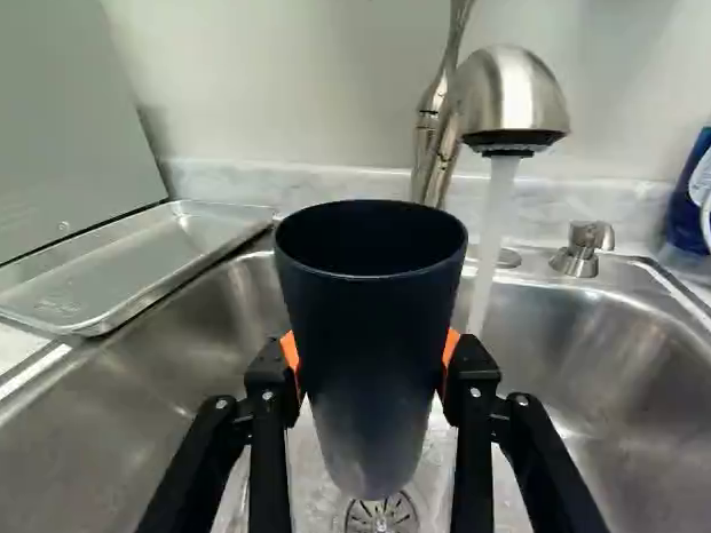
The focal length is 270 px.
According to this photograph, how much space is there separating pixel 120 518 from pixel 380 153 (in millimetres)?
543

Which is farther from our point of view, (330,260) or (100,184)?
(100,184)

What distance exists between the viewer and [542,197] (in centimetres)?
38.2

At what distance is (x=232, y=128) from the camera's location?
1.629 ft

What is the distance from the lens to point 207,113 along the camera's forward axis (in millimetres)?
497

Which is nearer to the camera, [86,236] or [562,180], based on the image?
[562,180]

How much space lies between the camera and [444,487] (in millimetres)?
303

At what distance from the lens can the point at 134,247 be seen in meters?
0.415

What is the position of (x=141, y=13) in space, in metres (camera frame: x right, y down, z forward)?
(-0.341, -0.405, 0.448)

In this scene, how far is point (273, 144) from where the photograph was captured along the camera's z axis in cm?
48.9

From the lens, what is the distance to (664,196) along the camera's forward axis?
1.100 ft

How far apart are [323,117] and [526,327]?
1.394 feet

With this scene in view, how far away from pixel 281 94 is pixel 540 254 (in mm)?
463

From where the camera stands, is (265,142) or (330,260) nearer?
(330,260)

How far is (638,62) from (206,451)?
542 millimetres

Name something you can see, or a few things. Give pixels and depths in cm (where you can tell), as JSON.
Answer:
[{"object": "shallow metal tray", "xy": [141, 265], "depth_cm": 36.6}, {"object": "dark blue cup", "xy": [369, 323], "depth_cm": 8.4}, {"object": "steel sink", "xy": [610, 357], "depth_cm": 28.5}, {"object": "faucet", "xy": [514, 101], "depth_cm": 12.3}, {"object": "blue bottle", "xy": [700, 190]}, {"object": "stream", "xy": [492, 236], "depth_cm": 15.1}]

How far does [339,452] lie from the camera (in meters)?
0.127

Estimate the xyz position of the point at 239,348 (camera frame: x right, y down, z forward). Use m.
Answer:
(-0.170, 0.121, 0.407)
